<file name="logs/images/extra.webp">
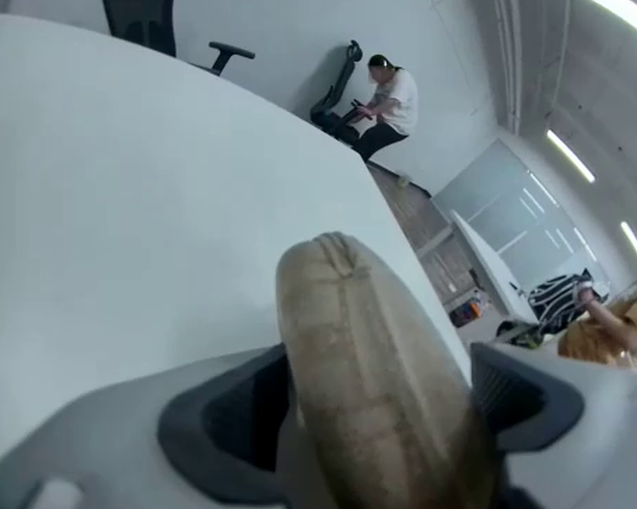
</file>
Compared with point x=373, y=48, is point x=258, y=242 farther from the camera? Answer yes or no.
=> No.
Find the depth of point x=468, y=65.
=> 1.70 m.
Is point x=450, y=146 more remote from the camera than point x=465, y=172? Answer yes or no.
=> No.
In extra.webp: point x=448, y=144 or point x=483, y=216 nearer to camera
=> Point x=448, y=144.
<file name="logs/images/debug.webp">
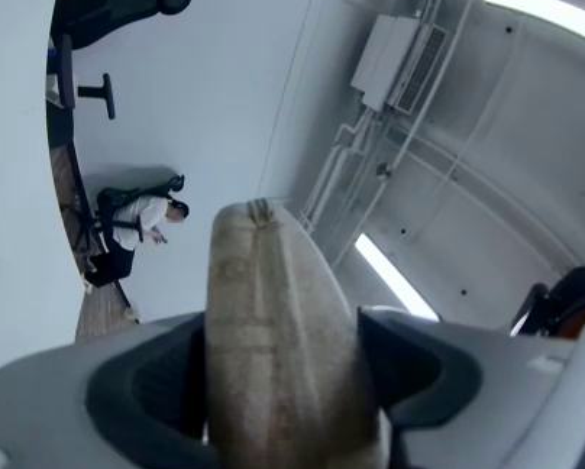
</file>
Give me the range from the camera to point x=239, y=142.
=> 2.07 m.
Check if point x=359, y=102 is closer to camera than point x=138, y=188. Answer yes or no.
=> No.
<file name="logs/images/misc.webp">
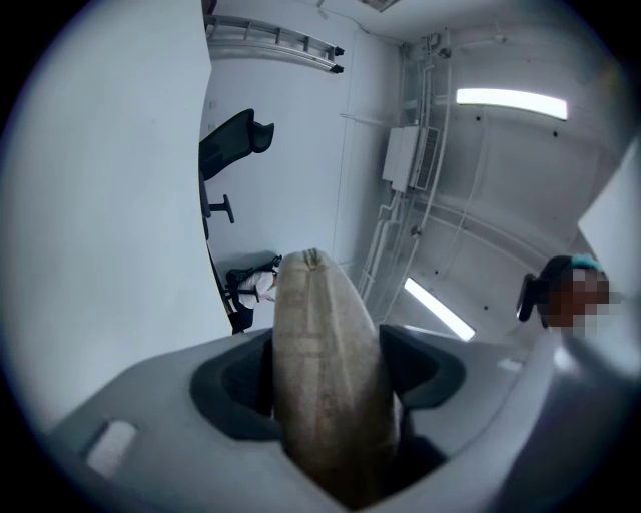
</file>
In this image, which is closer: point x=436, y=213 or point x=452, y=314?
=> Point x=452, y=314.
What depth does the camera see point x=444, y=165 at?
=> 1.70 m.
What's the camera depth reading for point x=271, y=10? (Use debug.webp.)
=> 1.24 m.
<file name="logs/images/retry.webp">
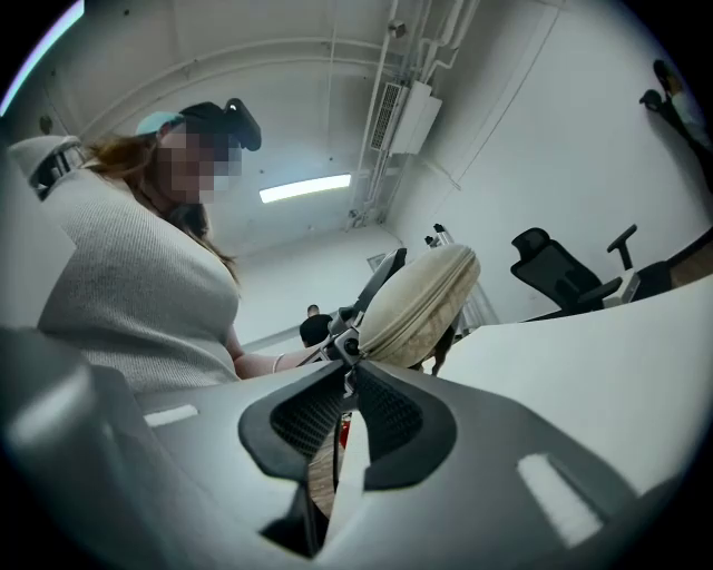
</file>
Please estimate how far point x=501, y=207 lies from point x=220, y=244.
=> 4.04 m.
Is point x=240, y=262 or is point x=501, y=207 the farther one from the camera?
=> Point x=240, y=262.
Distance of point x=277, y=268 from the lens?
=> 2.83 m.
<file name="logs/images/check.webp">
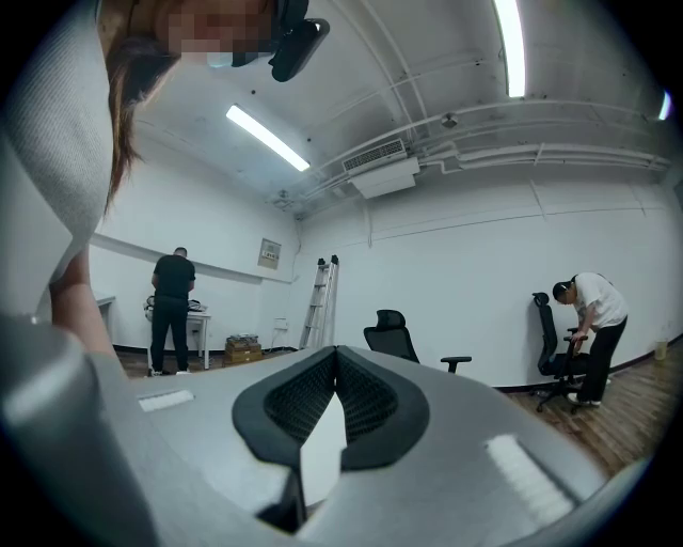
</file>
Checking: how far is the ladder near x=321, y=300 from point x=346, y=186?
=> 2.05 m.
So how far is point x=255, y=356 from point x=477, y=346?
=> 3.06 m.
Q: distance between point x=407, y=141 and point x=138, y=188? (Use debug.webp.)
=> 2.54 m.
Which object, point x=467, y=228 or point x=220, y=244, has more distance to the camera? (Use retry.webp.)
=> Point x=220, y=244.
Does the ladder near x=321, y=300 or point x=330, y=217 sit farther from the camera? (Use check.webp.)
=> Point x=330, y=217.
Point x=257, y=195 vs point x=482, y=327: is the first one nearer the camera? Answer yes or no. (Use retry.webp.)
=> No.
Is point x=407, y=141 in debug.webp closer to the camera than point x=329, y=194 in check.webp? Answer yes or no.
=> Yes.
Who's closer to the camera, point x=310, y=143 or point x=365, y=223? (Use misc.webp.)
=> Point x=310, y=143.
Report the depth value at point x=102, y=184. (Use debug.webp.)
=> 1.62 m.
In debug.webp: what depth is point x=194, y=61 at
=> 1.32 m.
